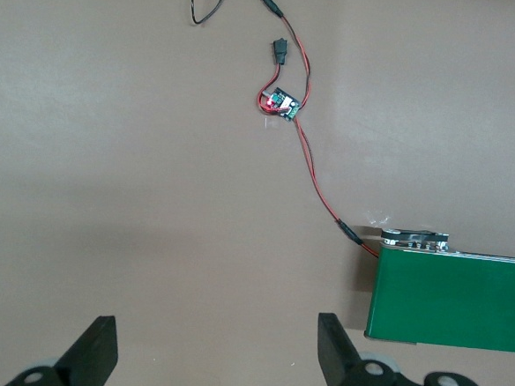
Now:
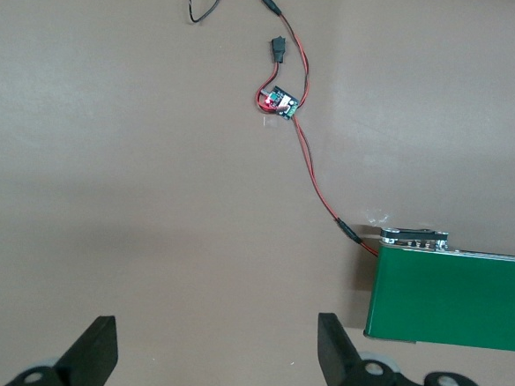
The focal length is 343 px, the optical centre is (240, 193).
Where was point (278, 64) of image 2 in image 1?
[279, 66]
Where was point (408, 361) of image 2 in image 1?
[408, 362]
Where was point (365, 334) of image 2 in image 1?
[365, 335]
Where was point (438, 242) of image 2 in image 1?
[439, 244]
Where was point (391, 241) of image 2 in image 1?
[392, 242]
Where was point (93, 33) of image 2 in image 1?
[96, 34]
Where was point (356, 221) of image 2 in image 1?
[357, 222]
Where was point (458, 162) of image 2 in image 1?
[458, 164]
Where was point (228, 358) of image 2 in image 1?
[229, 358]
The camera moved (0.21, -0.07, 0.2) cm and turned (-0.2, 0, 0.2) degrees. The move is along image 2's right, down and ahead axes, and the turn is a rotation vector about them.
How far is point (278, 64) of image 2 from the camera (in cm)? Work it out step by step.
Same point in image 1: (279, 66)
Lens distortion: small
With the camera's turn undone = (279, 66) rotated by (0.2, 0, -0.2) degrees = (279, 65)
Parallax in x = 279 − 278 = 1 px, too small to triangulate
Estimated depth ≈ 54.9 cm
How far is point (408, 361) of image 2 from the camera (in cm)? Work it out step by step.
Same point in image 1: (408, 362)
Lens distortion: small
With the camera's turn undone = (408, 362) rotated by (0.2, 0, -0.2) degrees = (408, 360)
Parallax in y = 360 − 361 = -1 px, too small to triangulate
Estimated depth ≈ 62.4 cm
